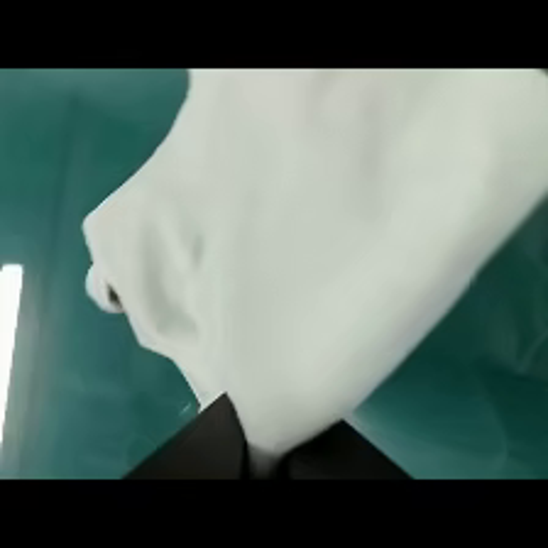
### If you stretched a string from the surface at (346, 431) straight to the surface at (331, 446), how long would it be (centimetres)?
approx 0.9 centimetres

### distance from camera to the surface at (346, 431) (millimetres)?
That's 125 millimetres.

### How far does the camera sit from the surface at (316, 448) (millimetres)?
The camera is 117 millimetres from the surface at (316, 448).

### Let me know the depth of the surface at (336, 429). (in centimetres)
12.6 centimetres from the camera.

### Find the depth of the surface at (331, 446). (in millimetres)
117 millimetres, roughly.

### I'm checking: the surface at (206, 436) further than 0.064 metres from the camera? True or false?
True

